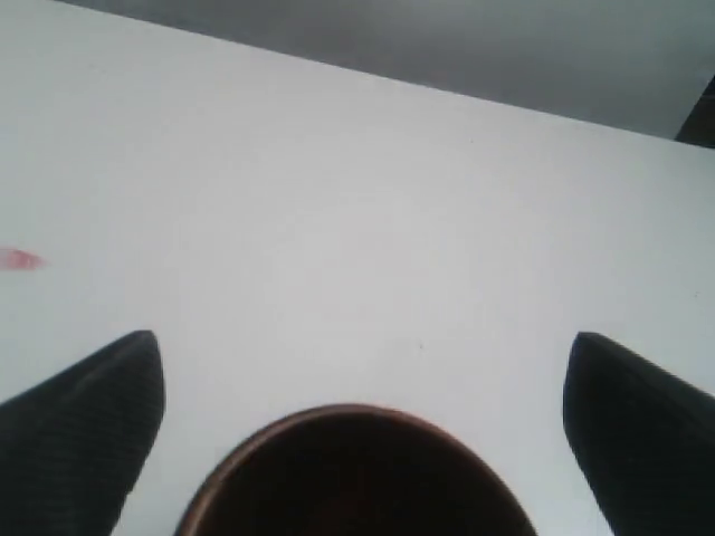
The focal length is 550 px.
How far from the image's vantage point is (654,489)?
0.08 m

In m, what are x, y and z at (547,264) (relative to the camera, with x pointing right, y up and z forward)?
(0.107, -0.010, 0.308)

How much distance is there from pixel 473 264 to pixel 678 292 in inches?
4.81

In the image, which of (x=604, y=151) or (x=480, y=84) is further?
(x=480, y=84)

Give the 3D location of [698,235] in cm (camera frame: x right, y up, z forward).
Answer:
(22.8, 0.7, 37.0)

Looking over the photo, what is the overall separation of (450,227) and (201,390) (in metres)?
0.17

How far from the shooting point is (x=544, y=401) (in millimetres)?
231

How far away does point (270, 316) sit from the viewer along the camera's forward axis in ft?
0.77

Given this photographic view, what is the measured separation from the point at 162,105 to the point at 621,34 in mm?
429

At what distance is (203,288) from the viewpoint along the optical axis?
239mm

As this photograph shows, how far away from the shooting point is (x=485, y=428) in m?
0.21

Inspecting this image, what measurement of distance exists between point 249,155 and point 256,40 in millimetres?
296

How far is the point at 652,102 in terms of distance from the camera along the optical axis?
567mm

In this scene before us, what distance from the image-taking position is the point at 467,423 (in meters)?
0.21

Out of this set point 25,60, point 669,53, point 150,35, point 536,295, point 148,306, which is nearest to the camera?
point 148,306

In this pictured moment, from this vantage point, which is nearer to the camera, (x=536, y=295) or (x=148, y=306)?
(x=148, y=306)

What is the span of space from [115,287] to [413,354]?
0.419 feet

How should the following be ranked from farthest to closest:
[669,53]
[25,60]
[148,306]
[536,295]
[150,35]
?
[669,53] → [150,35] → [25,60] → [536,295] → [148,306]

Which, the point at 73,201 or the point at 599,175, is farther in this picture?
the point at 599,175

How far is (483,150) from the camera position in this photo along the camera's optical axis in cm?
40.3

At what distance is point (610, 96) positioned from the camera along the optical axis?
564 mm

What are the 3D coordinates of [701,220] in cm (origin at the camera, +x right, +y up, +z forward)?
(24.0, 1.8, 38.8)

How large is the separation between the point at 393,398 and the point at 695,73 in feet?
1.70
